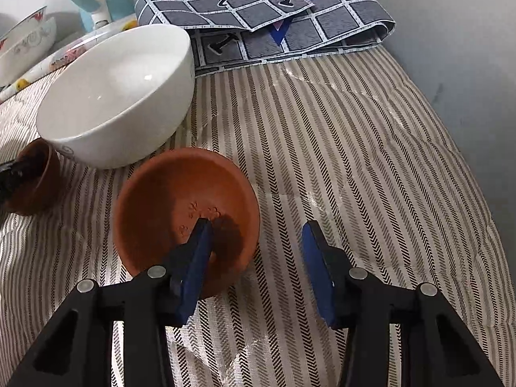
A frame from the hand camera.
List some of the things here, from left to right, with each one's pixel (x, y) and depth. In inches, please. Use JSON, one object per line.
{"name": "white ceramic bowl", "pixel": [121, 99], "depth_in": 6.9}
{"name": "brown clay bowl", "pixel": [157, 210], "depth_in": 4.9}

